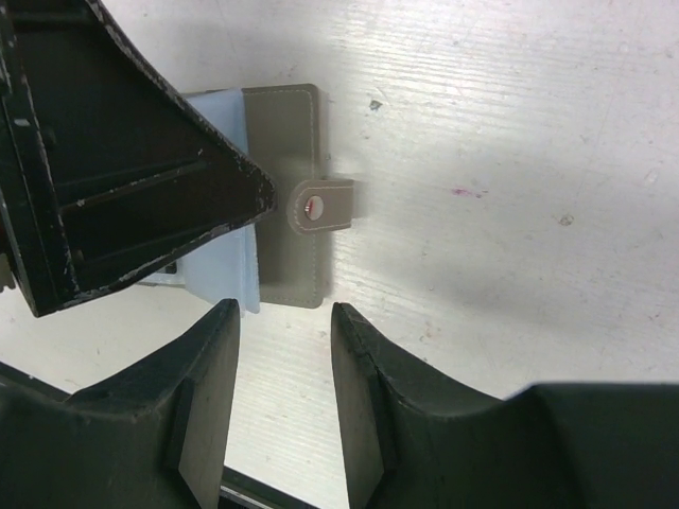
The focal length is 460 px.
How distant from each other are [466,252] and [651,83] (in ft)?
0.30

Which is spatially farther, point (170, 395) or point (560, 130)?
point (560, 130)

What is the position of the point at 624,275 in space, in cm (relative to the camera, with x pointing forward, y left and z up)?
(20.1, -11.7, -0.9)

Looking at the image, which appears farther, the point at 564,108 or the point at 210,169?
the point at 564,108

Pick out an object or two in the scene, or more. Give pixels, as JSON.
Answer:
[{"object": "holder", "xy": [292, 191]}]

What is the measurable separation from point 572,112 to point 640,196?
43 millimetres

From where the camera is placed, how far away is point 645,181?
7.55 inches

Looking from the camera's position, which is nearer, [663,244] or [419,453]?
[419,453]

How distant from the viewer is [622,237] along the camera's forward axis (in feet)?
0.65

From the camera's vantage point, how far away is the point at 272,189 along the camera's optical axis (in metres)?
0.16

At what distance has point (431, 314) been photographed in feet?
0.74

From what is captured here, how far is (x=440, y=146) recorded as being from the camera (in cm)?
20.6

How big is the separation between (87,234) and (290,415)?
0.18 meters

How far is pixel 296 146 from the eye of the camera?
207 mm

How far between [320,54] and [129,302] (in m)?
0.18

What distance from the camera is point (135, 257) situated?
0.12 m

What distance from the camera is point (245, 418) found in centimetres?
26.5

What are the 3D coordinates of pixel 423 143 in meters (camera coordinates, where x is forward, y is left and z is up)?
(0.207, -0.037, 0.049)
